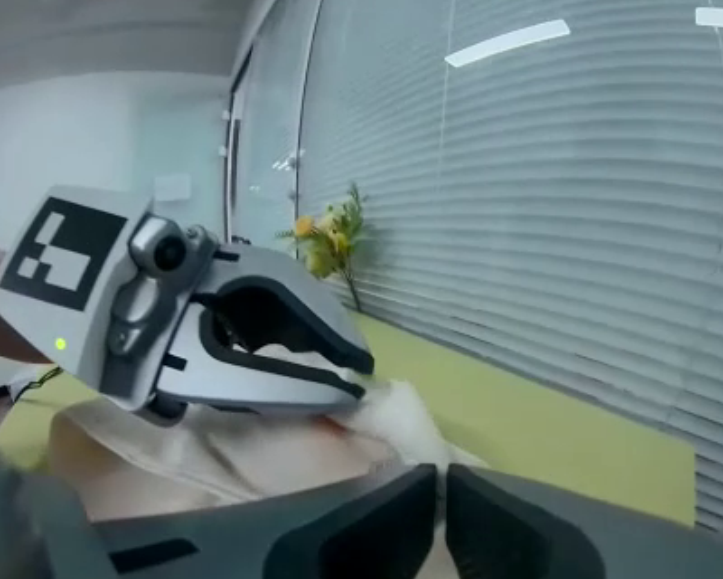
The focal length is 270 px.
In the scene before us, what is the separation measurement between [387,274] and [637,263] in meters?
0.396

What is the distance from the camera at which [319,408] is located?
0.121 metres

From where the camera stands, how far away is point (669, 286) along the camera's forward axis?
0.481 ft

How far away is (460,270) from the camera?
1.223 feet

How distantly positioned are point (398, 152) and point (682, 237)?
42.9 cm

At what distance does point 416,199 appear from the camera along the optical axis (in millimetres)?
436

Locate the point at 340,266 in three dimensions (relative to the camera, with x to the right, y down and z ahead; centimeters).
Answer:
(-4.4, -4.7, 58.8)

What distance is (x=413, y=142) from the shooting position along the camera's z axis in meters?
0.432

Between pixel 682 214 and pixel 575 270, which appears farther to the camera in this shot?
pixel 575 270

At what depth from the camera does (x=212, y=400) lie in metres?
0.115

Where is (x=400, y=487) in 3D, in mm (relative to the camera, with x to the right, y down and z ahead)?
(9, 62, 73)

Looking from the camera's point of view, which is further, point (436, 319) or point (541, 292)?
point (436, 319)

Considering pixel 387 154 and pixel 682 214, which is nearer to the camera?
pixel 682 214

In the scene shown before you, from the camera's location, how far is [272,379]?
0.414 feet

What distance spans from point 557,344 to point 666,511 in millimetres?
202

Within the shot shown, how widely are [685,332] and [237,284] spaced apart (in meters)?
0.354

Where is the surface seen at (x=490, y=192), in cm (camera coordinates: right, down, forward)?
(15.7, -12.9, 31.8)

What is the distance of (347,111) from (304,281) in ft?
1.908

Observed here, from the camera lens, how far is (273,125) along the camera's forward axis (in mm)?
1029

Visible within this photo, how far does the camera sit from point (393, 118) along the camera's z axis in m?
0.468

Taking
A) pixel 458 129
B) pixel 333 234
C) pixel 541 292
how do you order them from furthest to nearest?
1. pixel 333 234
2. pixel 458 129
3. pixel 541 292

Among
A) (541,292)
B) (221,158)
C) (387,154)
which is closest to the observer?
(541,292)

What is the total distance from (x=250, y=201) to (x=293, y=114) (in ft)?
2.190
